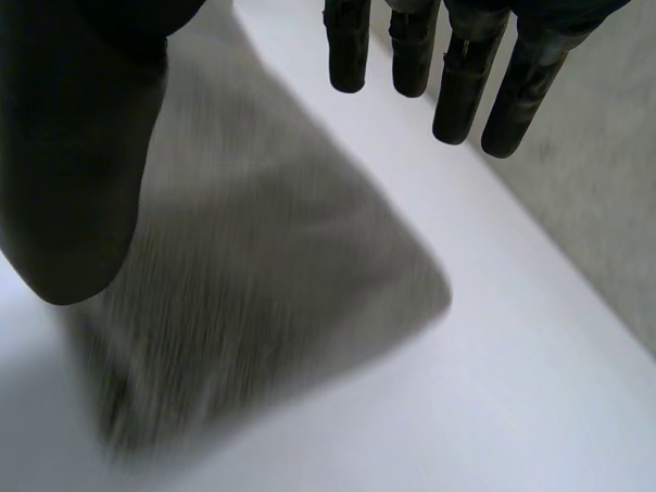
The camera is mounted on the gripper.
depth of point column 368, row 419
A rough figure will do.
The camera sees point column 368, row 419 at a depth of 30 cm.
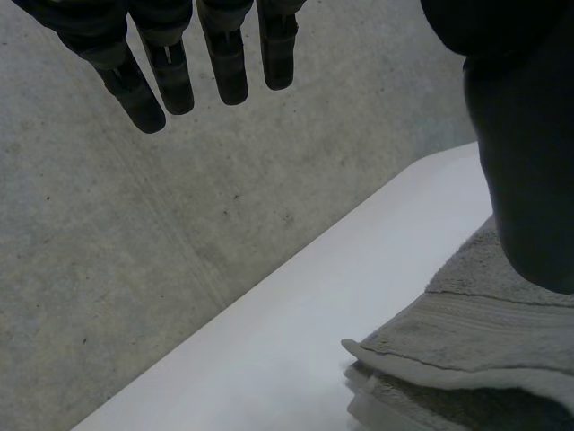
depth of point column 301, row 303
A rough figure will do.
The camera sees point column 301, row 303 at a depth of 52 cm.
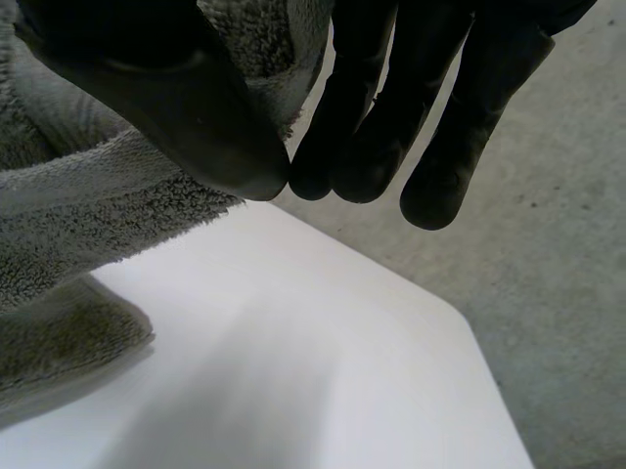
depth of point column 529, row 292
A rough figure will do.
The camera sees point column 529, row 292 at a depth of 64 cm.
